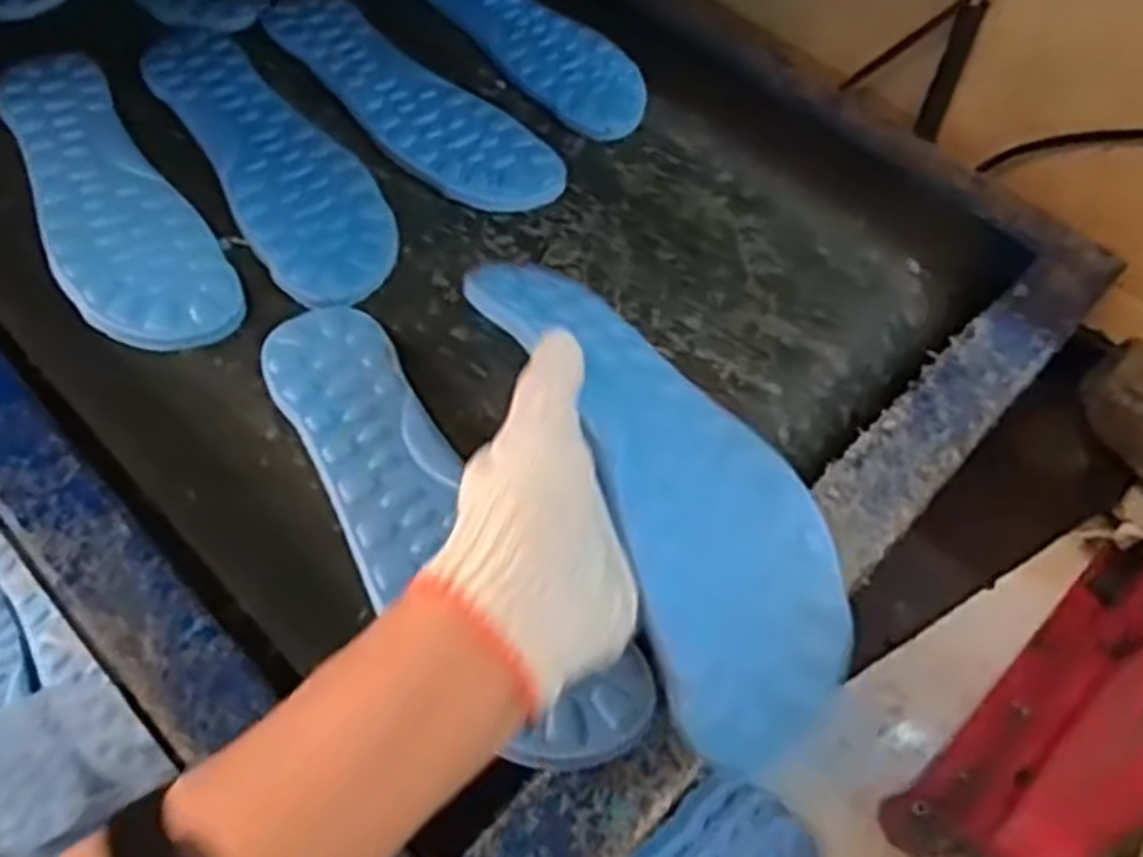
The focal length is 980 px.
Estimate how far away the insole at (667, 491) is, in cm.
41.4
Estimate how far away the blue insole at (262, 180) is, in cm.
61.9
